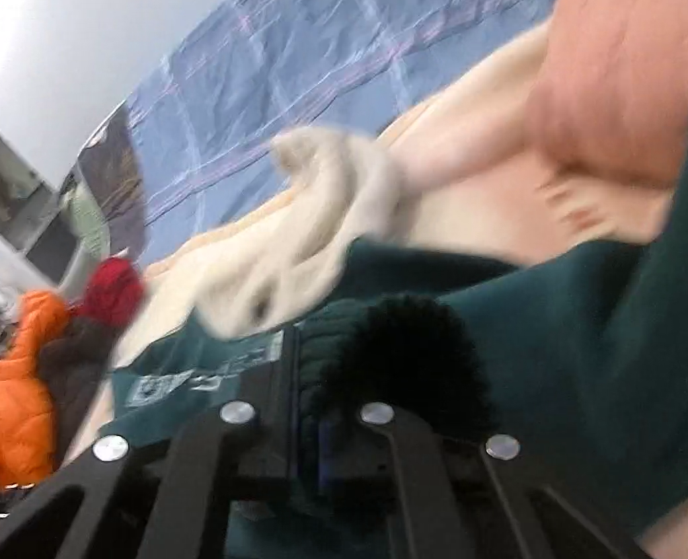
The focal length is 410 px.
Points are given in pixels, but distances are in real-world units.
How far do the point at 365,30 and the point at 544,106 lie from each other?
63.9 cm

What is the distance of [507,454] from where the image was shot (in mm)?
73

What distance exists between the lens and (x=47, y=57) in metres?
1.14

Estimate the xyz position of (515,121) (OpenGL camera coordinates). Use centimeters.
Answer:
(19.0, 16.4, -38.9)

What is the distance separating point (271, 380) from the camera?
0.331 feet

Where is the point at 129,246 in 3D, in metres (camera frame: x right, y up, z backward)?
(-0.754, 0.104, -1.296)

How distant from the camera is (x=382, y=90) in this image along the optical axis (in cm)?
74.9

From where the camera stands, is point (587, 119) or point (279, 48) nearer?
point (587, 119)

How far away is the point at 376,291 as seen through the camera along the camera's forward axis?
0.29 metres

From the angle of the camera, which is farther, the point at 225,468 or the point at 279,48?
the point at 279,48

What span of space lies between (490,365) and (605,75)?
9.31 inches

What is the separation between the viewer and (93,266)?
5.189 ft

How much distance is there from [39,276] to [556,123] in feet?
12.08

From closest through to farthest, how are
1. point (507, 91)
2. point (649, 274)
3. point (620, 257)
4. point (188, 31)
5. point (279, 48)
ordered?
point (649, 274) < point (620, 257) < point (507, 91) < point (279, 48) < point (188, 31)

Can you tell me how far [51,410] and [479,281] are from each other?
0.73 metres

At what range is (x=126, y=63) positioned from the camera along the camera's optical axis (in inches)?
44.99

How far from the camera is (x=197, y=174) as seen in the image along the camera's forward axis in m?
1.05

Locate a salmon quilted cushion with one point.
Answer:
(666, 41)
